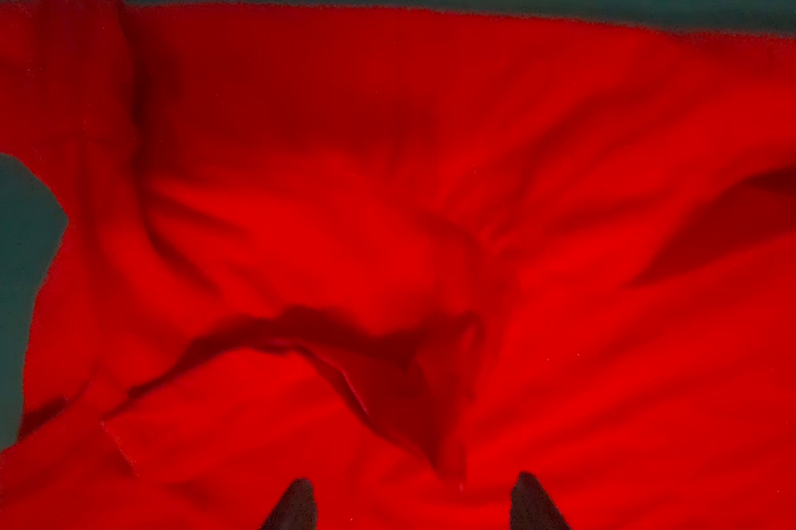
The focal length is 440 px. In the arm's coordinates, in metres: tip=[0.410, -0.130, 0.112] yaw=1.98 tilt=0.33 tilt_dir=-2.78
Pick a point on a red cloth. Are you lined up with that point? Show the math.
Red cloth: pixel (440, 253)
Where the gripper would land: (403, 305)
Error right in the picture ~ 0.016 m
Error up in the picture ~ 0.022 m
Picture right, in the arm's axes = (cos(yaw), sin(yaw)) = (cos(1.98), sin(1.98)) = (-0.398, 0.917)
Picture up, in the arm's axes = (-sin(yaw), cos(yaw)) = (-0.917, -0.398)
Move = error right * picture right + error up * picture up = 0.016 * (-0.398, 0.917) + 0.022 * (-0.917, -0.398) = (-0.027, 0.006) m
New position = tip + move = (0.410, -0.130) + (-0.027, 0.006) = (0.383, -0.124) m
Length of the move = sqrt((-0.027)**2 + 0.006**2) = 0.028 m
Lined up (within 0.02 m)? 0.028 >= 0.02, so no
